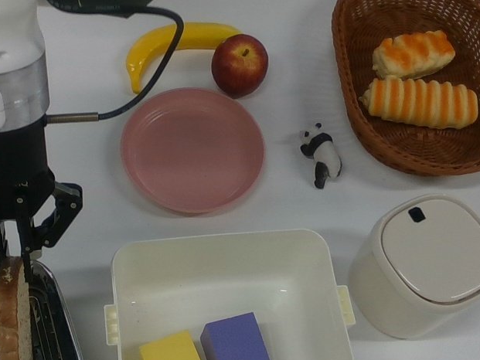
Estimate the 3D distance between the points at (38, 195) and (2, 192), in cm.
3.0
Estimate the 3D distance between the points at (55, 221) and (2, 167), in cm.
8.7
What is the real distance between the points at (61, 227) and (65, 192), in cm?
3.4
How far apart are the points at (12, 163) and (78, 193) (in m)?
0.084
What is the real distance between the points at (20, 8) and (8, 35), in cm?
2.0
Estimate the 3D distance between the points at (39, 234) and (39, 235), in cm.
0.1
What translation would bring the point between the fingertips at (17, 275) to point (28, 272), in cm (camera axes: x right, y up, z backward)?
1.4, 0.4, 1.6
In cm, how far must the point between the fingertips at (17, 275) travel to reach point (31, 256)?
3.4
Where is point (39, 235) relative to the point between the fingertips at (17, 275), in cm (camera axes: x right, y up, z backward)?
2.6, 3.9, 3.4
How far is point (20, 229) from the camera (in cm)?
60.2
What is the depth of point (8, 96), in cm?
49.5
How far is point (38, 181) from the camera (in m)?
0.579
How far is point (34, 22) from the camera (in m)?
0.491
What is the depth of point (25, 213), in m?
0.592
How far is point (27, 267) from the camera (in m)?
0.639
